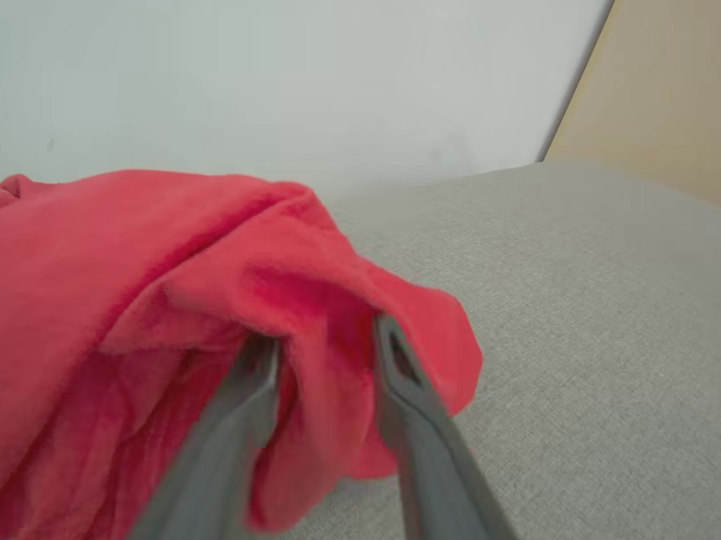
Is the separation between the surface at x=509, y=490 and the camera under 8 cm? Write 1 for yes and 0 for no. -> 0
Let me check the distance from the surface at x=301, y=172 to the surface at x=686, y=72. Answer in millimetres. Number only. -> 756
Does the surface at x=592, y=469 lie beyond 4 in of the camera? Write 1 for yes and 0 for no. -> 1
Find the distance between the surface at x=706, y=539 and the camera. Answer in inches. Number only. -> 6.3
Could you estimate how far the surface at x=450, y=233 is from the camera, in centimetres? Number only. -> 34.3
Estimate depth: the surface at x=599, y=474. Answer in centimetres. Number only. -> 17.7
